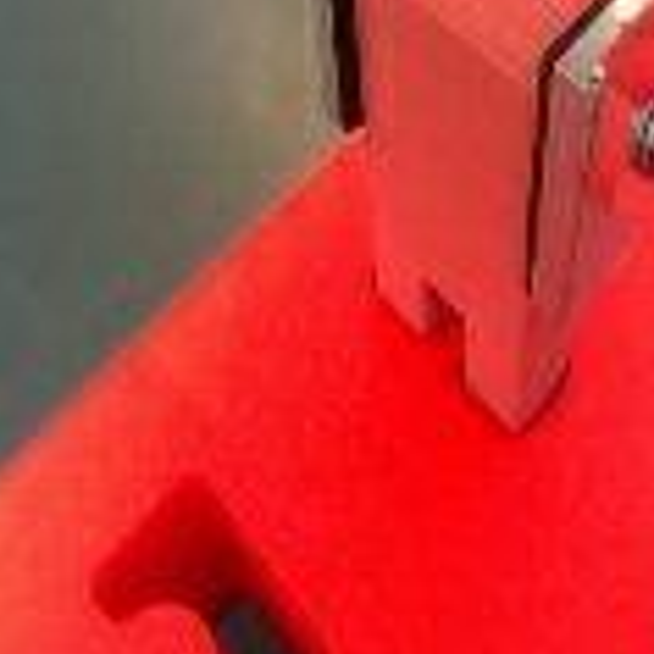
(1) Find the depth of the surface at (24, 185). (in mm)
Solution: About 272 millimetres from the camera.
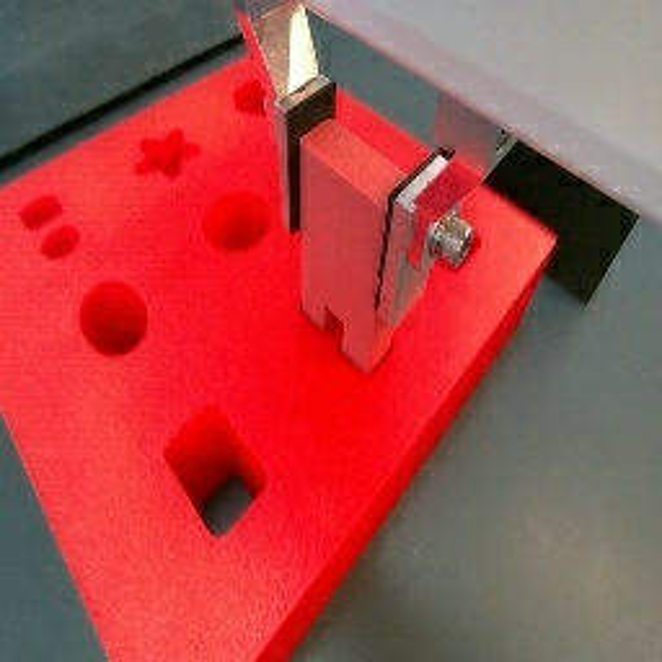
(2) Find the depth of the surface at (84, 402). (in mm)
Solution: About 156 millimetres from the camera.
